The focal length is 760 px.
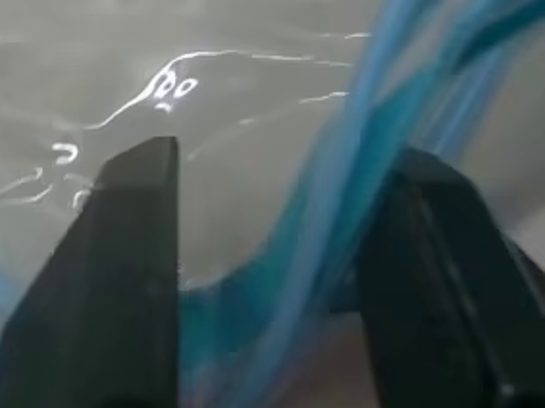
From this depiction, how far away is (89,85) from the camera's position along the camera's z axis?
12.2 cm

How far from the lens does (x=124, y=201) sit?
0.238ft

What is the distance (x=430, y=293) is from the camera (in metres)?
0.07

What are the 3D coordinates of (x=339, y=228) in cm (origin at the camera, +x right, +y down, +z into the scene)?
(0.7, 0.2, 7.9)

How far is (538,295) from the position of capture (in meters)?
0.07

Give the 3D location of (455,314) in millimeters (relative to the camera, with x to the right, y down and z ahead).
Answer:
(15, 9, 67)

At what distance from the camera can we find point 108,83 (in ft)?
0.40

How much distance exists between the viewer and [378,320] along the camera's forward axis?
0.08m

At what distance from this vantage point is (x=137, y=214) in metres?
0.07

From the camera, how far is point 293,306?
84mm

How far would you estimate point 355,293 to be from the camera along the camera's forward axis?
0.08 metres

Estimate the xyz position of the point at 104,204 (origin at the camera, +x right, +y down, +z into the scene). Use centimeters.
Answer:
(-1.6, 0.0, 7.3)
